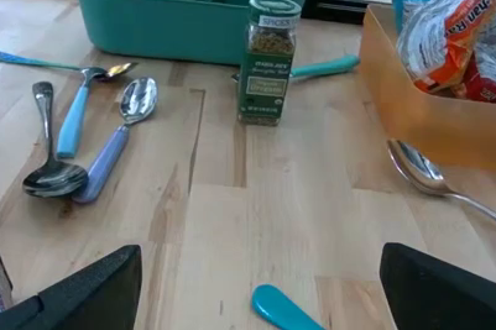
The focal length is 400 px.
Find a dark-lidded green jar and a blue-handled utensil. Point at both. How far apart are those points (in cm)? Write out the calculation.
Dark-lidded green jar: at (265, 71), depth ≈ 35.4 cm
Blue-handled utensil: at (139, 99), depth ≈ 37.9 cm
Offset across the image ≈ 11.8 cm
Depth offset = 37.9 − 35.4 = 2.5 cm
Straight-line distance = √(offset across the image² + depth offset²) = √(11.8² + 2.5²) = 12.1 cm
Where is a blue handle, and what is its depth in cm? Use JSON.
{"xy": [100, 169], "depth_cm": 30.5}
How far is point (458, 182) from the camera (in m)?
0.356
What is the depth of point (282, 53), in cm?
34.4
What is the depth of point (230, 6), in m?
0.423
